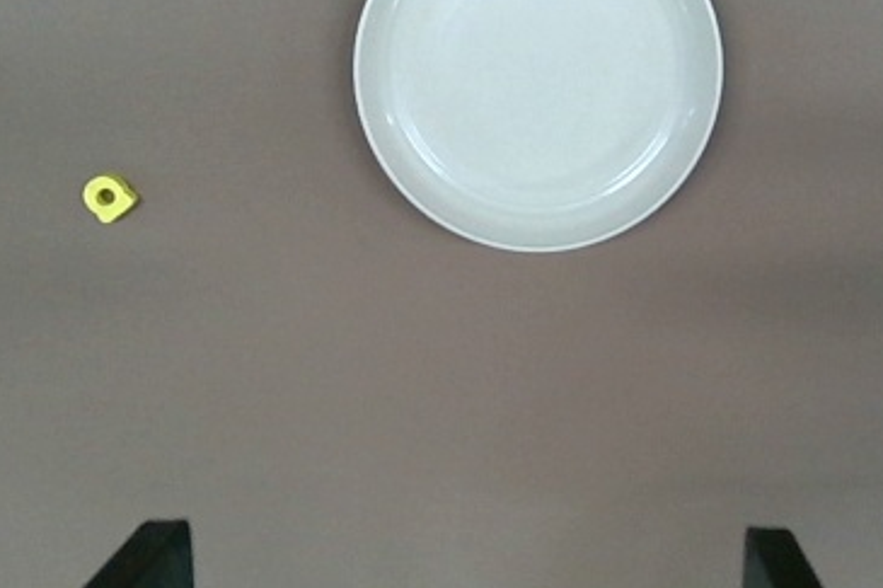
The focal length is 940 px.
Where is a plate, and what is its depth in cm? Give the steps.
Pixel: (540, 68)
Opposite edges: (354, 68), (722, 68)
Size in the image = 722 - 354 = 368 px
True size ~ 19.8 cm
Depth = focal length * true size / size in the image = 940 * 19.8 / 368 = 50.6 cm
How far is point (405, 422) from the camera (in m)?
0.59
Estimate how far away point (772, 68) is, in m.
0.53
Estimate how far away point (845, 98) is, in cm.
53.3
